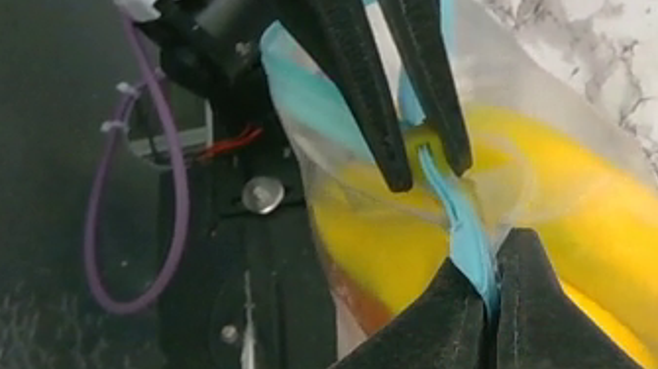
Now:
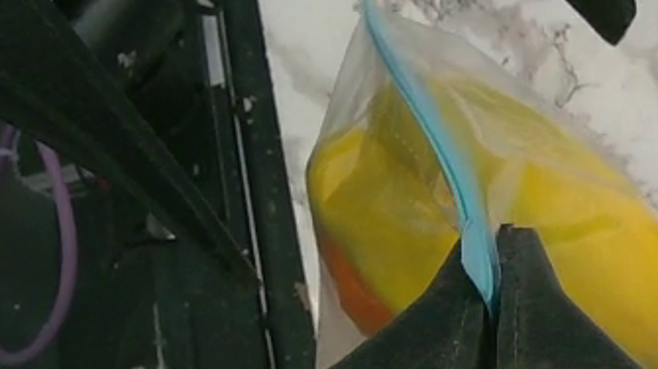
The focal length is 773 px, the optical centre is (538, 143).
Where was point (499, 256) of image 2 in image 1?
on the gripper
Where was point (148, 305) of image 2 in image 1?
[240, 271]
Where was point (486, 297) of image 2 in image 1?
on the gripper
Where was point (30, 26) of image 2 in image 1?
moved
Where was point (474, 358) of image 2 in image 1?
on the gripper
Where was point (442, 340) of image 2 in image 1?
on the gripper
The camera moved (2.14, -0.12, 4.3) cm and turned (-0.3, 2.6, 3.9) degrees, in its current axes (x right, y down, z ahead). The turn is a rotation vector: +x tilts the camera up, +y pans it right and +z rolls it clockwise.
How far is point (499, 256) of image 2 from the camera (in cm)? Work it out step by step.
Match in image 1: it moves with the camera, so can't triangulate
Estimated depth ≈ 12.3 cm
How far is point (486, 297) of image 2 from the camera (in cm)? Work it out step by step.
Match in image 1: it moves with the camera, so can't triangulate
Estimated depth ≈ 10.4 cm
